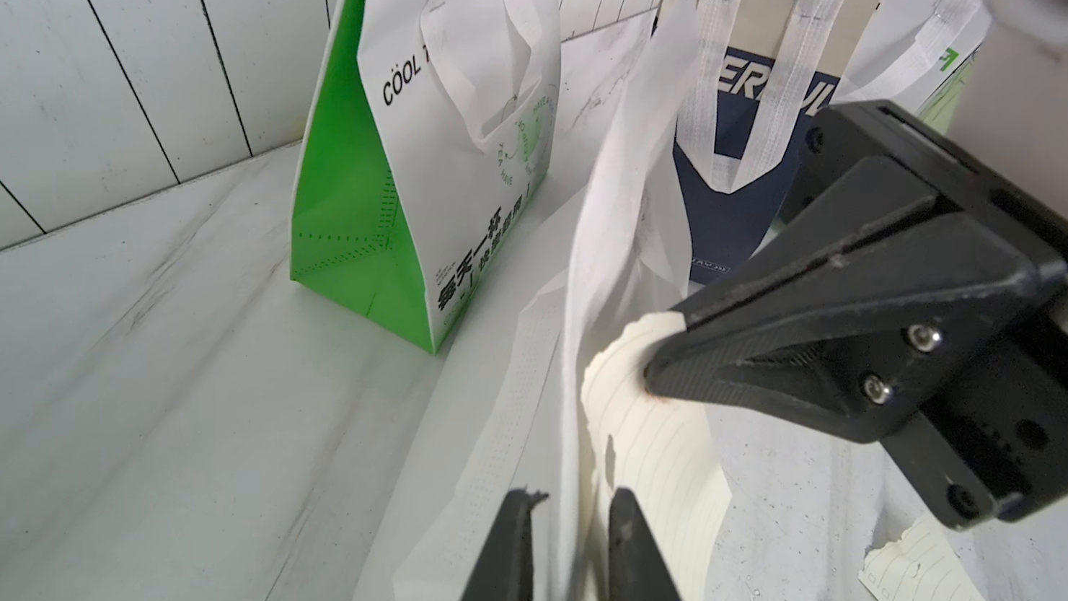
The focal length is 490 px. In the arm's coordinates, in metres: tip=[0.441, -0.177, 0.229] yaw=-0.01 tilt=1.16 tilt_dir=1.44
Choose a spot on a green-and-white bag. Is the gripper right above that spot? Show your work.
Green-and-white bag: pixel (433, 115)
Where the gripper would land: (561, 510)
Gap right in the picture ≈ -0.047 m
Gap up in the picture ≈ 0.161 m
Picture right, in the arm's axes = (cos(yaw), sin(yaw)) = (cos(-0.01), sin(-0.01)) = (1.000, -0.010)
Picture up, in the arm's axes = (-sin(yaw), cos(yaw)) = (0.010, 1.000)
Move = gap right × picture right + gap up × picture up = -0.047 × (1.000, -0.010) + 0.161 × (0.010, 1.000) = (-0.045, 0.161) m
New position = tip + move = (0.441, -0.177) + (-0.045, 0.161) = (0.396, -0.016) m
Distance to move = √((-0.045)² + 0.161²) = 0.167 m
Lined up (within 0.02 m)? 0.167 ≥ 0.02, so no
